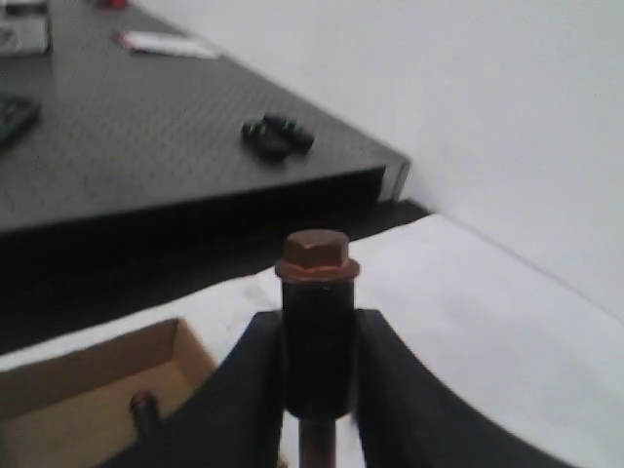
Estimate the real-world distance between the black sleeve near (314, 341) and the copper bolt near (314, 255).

1.9 centimetres

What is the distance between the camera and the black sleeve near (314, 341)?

10.5 centimetres

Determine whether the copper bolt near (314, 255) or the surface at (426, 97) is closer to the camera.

the copper bolt near (314, 255)

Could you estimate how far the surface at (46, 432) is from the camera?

28.6 centimetres

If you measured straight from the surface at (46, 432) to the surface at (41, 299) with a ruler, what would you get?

10.5 centimetres

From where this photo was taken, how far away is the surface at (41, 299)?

35.6 centimetres

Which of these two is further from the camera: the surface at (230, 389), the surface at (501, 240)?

the surface at (501, 240)

